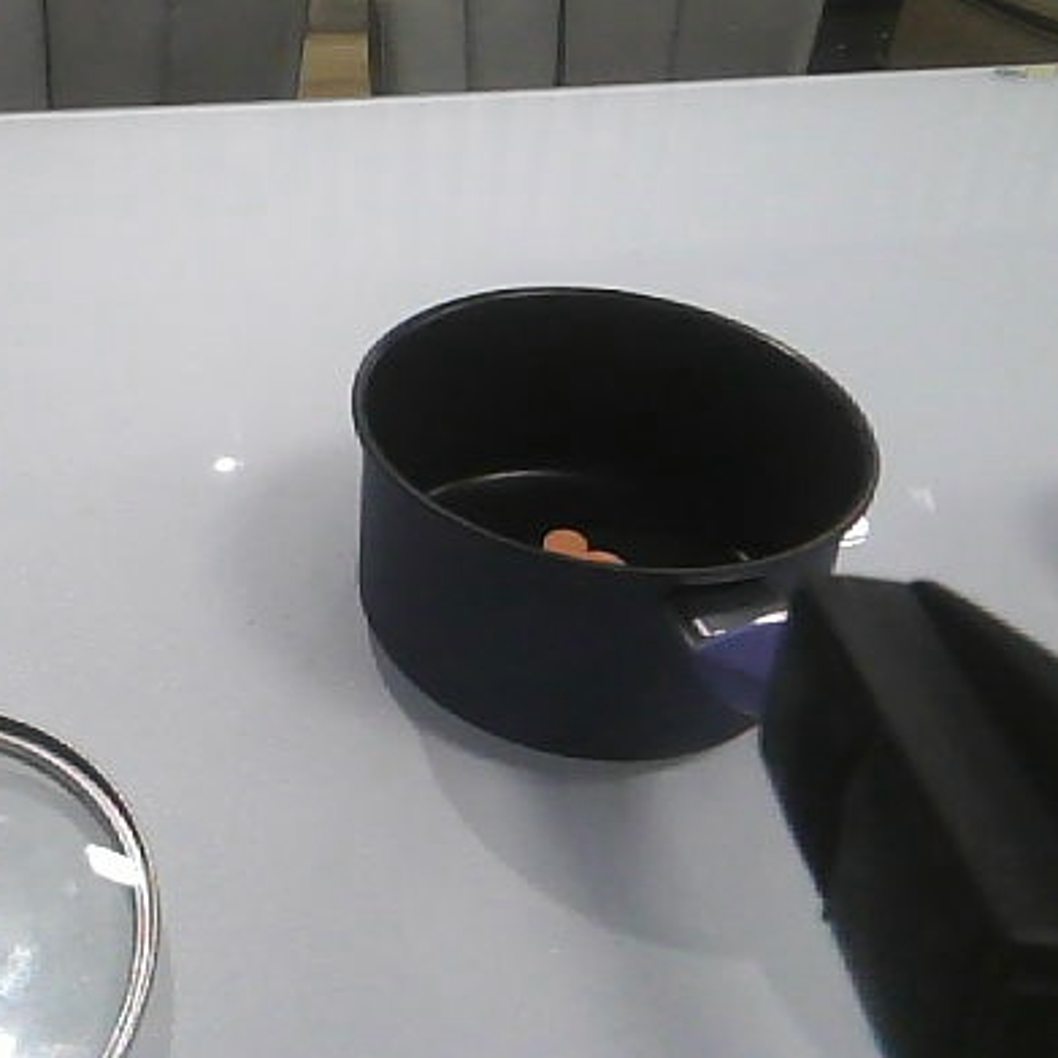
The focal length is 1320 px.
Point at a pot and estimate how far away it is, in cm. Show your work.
Position in the image: (645, 426)
Edges: (471, 721), (680, 303)
Size in pixels = √((680 − 471)² + (721 − 303)²) = 467 px
Physical size ≈ 16.9 cm
Distance = focal length × physical size / size in pixels = 1320 × 16.9 / 467 = 47.8 cm
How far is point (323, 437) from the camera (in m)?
0.57
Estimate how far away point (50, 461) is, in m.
0.55
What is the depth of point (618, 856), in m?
0.39
